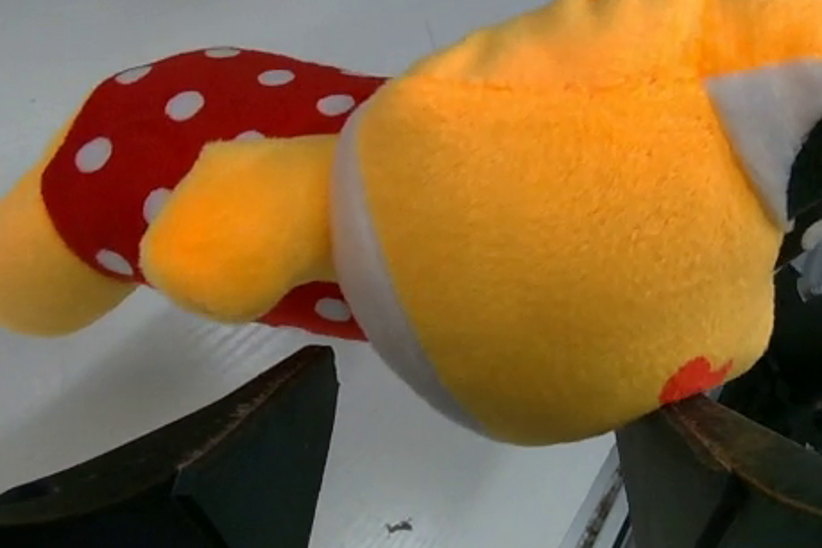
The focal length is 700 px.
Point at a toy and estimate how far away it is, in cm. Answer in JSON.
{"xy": [552, 215], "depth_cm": 8.9}
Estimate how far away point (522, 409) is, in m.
0.100
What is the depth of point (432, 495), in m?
0.320
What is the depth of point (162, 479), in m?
0.078
